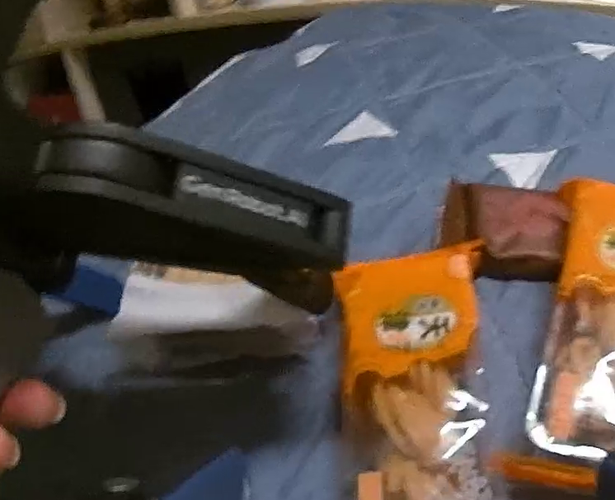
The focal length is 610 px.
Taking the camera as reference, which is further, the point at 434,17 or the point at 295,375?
the point at 434,17

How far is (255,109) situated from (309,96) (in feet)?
0.125

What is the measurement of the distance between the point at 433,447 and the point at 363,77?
0.311 meters

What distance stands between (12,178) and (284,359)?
139 millimetres

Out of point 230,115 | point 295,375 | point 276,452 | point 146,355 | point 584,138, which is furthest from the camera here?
point 230,115

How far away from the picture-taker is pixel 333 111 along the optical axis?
0.389 metres

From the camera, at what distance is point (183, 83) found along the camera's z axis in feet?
3.044

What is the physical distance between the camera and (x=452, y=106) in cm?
36.2

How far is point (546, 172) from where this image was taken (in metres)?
0.290

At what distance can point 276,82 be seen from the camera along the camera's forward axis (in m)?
0.449

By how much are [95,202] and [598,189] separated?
0.606ft

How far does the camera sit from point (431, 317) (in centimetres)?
20.6

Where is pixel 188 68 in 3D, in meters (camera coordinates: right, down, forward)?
(-0.188, -0.275, 0.900)

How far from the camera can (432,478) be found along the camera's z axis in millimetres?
162

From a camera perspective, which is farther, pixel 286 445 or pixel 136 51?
pixel 136 51

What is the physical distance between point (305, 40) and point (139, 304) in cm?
36.4

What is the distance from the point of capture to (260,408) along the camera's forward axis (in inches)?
8.77

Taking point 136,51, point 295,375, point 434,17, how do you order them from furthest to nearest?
point 136,51
point 434,17
point 295,375

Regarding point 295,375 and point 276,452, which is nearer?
point 276,452

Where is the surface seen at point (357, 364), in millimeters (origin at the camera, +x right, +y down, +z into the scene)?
(16, 38, 201)

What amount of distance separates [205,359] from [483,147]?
0.185 m

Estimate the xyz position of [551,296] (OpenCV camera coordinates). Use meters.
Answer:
(0.098, 0.018, 0.234)

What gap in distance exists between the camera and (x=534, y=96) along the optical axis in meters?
0.352
